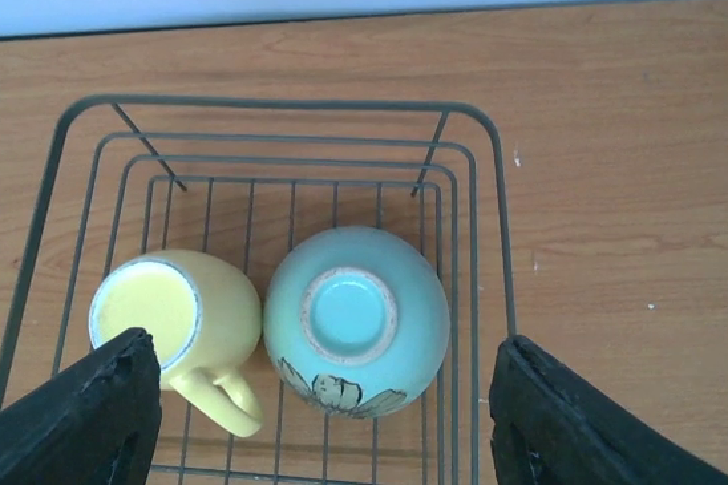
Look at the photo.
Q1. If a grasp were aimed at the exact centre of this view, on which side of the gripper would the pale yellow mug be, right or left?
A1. Left

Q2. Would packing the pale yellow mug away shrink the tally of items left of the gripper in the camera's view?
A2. Yes

